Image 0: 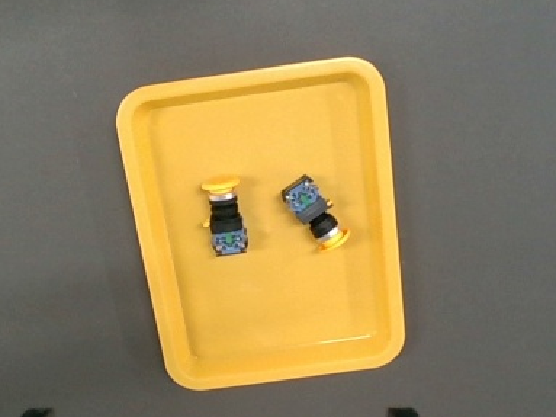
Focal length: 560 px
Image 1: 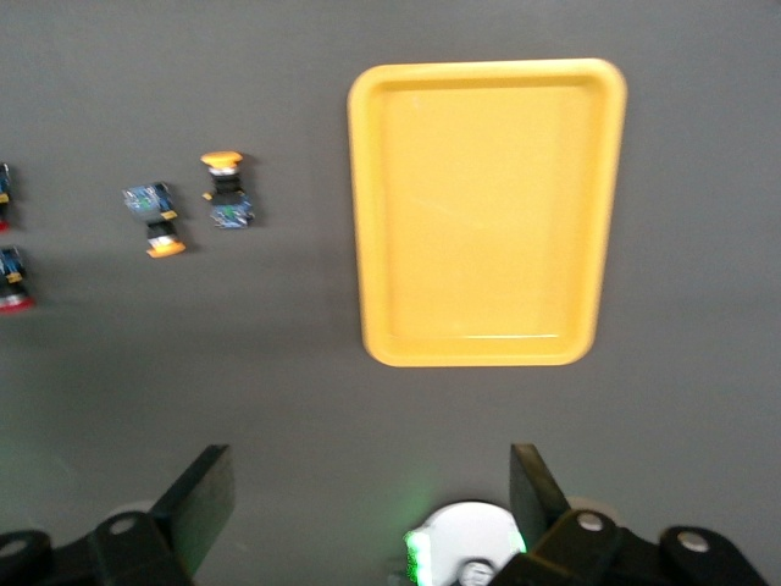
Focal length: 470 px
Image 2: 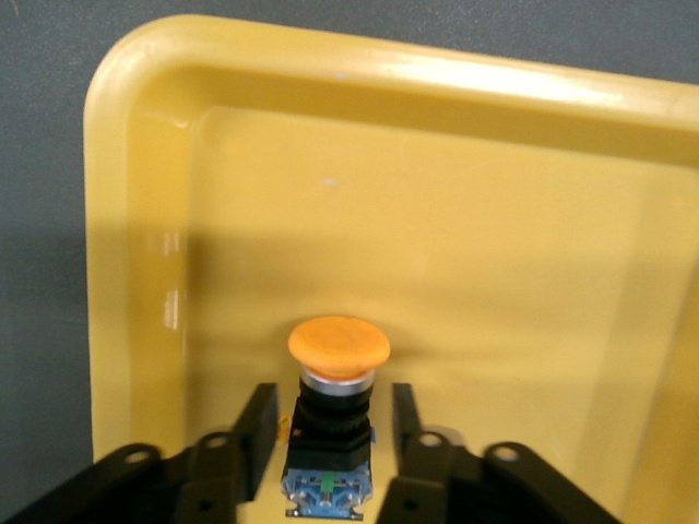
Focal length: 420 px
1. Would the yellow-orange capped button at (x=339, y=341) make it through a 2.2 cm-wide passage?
no
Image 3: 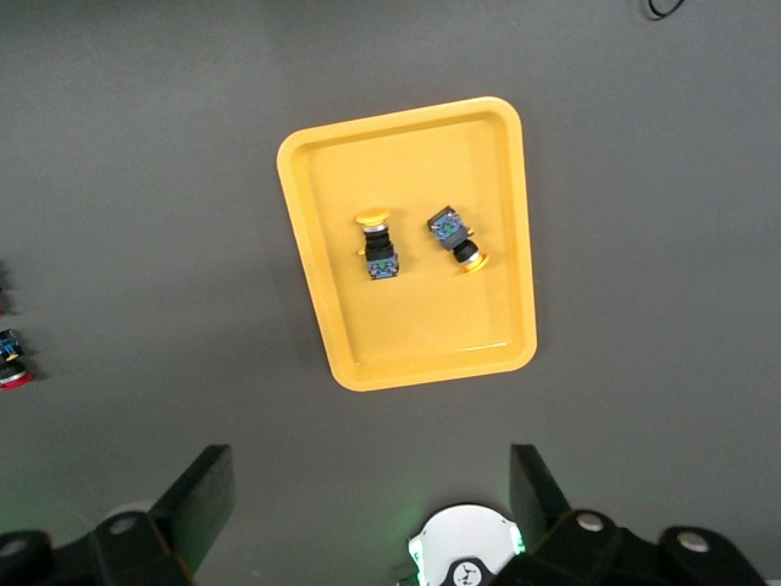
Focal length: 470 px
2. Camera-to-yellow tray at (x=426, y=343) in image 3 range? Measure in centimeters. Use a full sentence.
Seen from the camera, the yellow tray at (x=426, y=343) in image 3 lies at a depth of 63 cm.
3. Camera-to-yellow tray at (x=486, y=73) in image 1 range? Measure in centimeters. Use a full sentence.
Relative to the camera, the yellow tray at (x=486, y=73) in image 1 sits at a depth of 45 cm.
